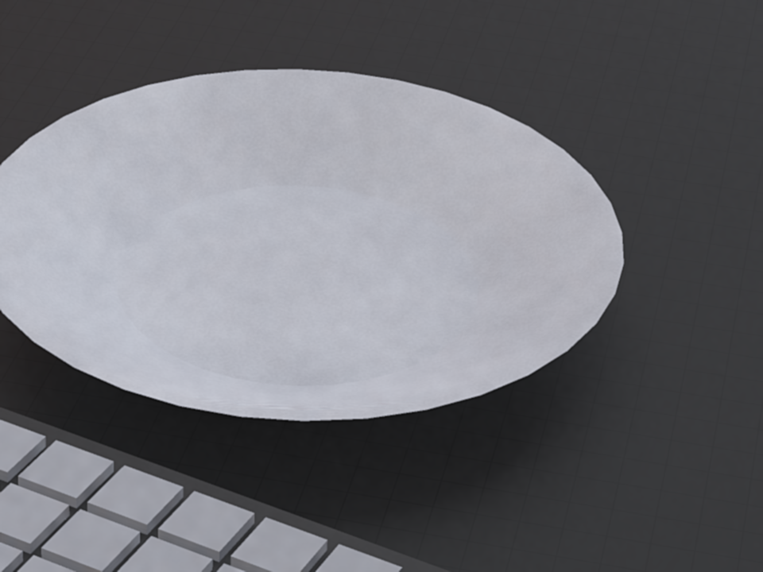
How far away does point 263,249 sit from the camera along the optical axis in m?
0.702

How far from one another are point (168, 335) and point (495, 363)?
0.288 ft

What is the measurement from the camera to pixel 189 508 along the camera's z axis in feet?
1.921

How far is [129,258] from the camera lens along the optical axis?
0.695 m

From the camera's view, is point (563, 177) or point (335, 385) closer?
point (335, 385)

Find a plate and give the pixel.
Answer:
(302, 245)

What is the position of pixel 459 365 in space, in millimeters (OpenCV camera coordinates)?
(20, 20, 649)

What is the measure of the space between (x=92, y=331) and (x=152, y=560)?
0.324ft

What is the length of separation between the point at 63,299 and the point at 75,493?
0.088 metres

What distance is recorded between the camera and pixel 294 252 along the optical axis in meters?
0.701

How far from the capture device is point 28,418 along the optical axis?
61.6cm

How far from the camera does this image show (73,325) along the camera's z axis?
25.59 inches

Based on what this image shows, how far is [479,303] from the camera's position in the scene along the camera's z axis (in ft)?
2.244

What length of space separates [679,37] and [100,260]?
23.2 cm

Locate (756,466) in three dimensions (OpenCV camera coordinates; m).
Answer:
(0.094, 0.045, 0.637)

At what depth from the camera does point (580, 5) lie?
84.2 cm

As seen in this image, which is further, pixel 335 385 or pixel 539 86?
pixel 539 86

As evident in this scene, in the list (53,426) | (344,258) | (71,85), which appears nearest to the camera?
(53,426)
